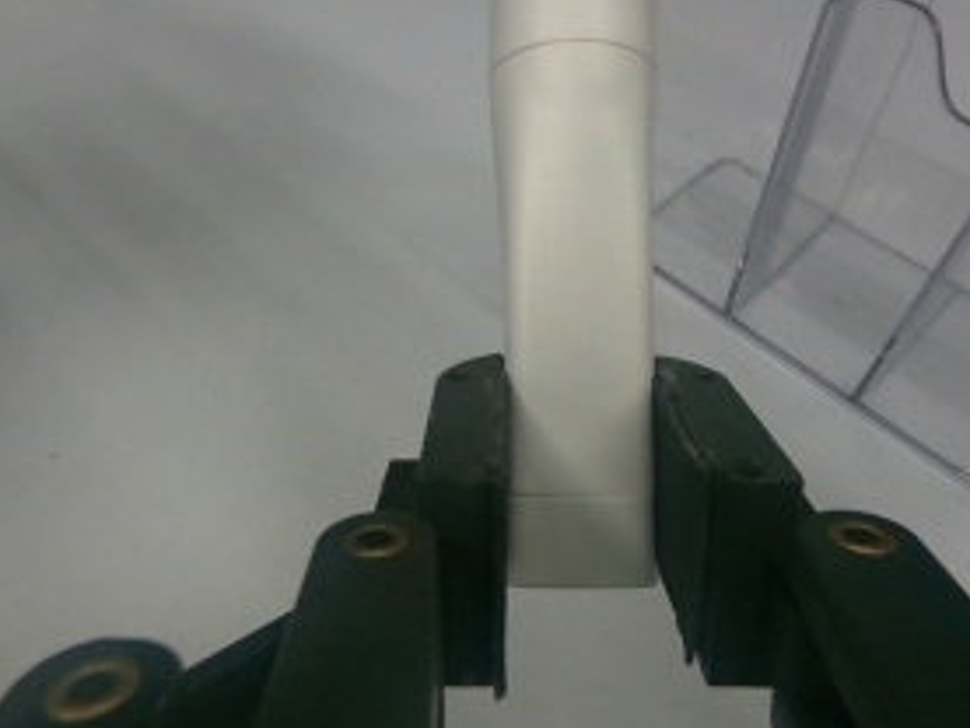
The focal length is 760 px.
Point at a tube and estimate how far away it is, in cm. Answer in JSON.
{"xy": [576, 274], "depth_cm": 9.0}
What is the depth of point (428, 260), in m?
0.24
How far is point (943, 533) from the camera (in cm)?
18.3
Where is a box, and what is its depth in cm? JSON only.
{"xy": [957, 274], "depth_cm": 15.4}
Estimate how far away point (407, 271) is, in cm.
23.5
